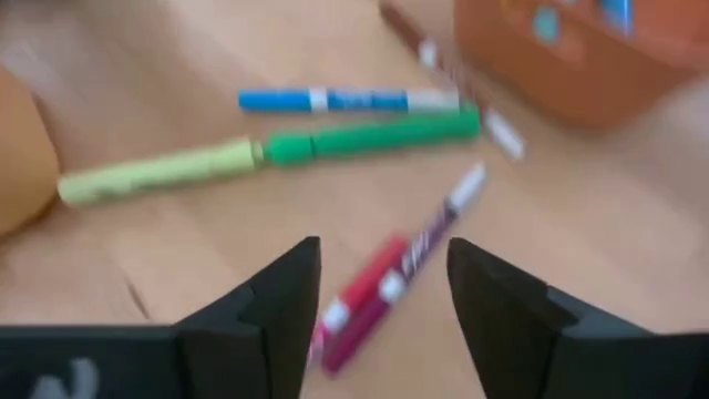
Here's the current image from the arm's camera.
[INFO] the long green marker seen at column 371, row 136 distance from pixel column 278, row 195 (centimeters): 6.7
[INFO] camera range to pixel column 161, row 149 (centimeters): 23.1
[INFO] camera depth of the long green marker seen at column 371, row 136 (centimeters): 21.5
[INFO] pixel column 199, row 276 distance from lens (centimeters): 20.5
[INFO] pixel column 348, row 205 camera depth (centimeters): 22.2
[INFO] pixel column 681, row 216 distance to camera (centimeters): 19.9
